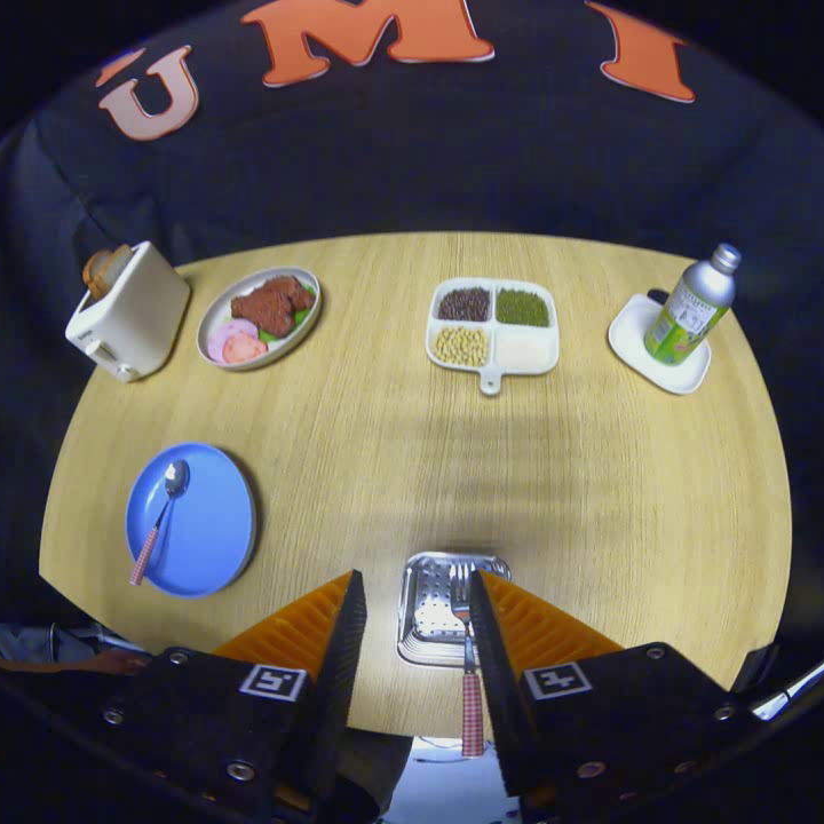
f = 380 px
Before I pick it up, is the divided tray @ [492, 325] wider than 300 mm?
No
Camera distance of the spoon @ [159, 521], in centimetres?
36.5 cm
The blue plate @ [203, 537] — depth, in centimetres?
35.6 cm
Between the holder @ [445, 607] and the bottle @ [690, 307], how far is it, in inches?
15.5 in
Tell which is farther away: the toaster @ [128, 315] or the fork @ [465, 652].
The toaster
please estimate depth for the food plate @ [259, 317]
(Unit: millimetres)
475 mm
